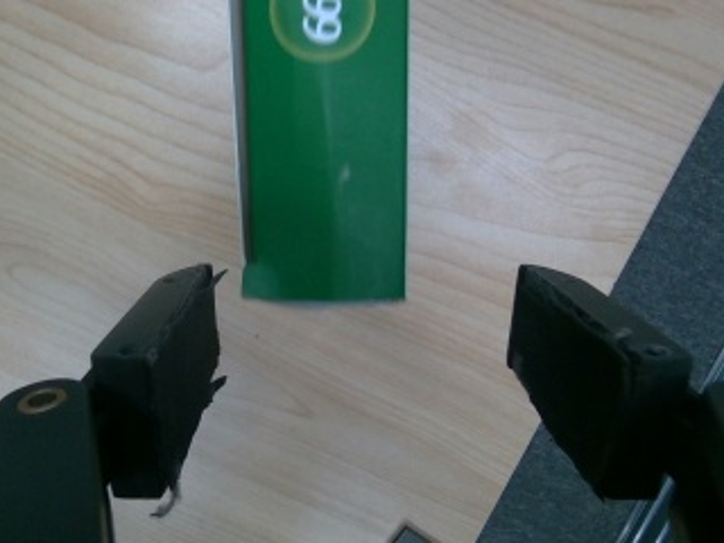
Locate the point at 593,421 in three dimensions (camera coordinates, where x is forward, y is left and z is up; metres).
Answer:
(0.077, -0.035, -0.023)

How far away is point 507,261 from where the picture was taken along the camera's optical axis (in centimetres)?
22.8

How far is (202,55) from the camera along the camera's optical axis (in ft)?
0.676

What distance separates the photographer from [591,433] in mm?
77

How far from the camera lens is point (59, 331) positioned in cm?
21.4

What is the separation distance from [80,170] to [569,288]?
204 mm

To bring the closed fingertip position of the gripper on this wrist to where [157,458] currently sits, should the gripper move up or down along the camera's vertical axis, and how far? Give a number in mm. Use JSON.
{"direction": "down", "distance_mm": 21}

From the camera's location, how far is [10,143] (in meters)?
0.203

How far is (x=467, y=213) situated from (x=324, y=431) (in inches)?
4.71

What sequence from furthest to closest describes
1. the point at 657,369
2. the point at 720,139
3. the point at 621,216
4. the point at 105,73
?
1. the point at 720,139
2. the point at 621,216
3. the point at 105,73
4. the point at 657,369

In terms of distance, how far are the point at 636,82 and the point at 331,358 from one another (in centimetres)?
18.2

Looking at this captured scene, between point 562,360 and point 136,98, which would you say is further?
point 136,98

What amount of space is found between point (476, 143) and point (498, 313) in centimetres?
7.7

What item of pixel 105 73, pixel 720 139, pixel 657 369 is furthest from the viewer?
pixel 720 139

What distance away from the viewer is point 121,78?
20.4 cm

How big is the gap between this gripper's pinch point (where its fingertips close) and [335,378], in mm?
123

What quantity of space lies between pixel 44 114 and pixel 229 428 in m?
0.163

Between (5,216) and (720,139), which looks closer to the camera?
(5,216)

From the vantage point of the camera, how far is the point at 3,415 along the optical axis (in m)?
0.059

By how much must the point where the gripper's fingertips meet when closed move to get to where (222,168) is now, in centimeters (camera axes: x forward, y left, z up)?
(10.0, 6.2, 5.2)

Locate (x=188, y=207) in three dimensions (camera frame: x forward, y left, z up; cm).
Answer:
(21.3, 7.7, 2.9)

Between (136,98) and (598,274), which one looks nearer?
(136,98)

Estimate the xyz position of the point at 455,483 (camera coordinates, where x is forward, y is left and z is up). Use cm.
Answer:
(23.9, -4.4, -10.1)

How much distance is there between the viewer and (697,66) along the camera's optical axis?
0.225 metres

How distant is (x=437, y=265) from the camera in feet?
0.740

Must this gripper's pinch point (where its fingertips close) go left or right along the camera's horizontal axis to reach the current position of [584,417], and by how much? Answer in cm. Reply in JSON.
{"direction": "right", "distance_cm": 3.4}

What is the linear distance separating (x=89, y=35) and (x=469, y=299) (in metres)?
0.203
